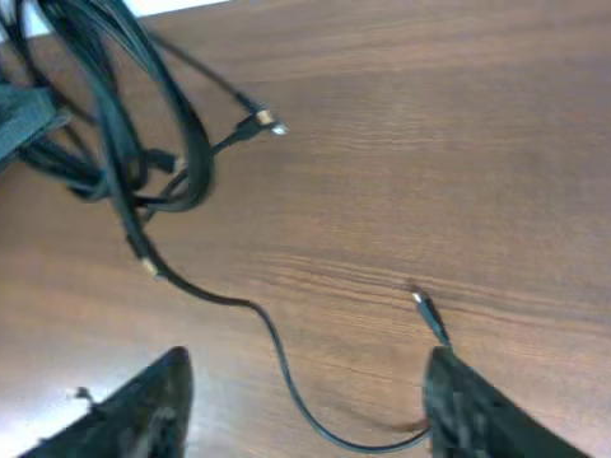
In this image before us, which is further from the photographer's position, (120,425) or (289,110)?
(289,110)

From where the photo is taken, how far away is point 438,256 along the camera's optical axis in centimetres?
41.0

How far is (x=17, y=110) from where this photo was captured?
0.646 feet

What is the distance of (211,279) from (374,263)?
7.89 inches

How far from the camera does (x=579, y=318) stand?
35.2 centimetres

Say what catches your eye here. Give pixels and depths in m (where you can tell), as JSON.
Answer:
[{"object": "strand", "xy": [284, 369]}, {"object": "plug", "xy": [424, 307], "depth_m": 0.400}]

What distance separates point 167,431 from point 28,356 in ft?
2.096

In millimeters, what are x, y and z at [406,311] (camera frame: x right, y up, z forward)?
(100, -81, 408)

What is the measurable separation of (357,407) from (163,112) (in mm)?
483

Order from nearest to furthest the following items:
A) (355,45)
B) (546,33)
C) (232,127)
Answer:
1. (546,33)
2. (355,45)
3. (232,127)

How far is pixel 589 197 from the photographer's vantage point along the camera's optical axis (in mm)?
373

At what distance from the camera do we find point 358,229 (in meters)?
0.449

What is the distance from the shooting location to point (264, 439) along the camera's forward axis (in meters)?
0.428

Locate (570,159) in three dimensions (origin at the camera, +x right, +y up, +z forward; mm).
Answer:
(252, 66, 387)

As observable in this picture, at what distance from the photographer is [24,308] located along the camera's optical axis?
614 mm

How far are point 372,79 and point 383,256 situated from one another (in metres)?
0.216

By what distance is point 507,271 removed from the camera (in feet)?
1.257

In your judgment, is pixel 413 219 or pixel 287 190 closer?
pixel 413 219
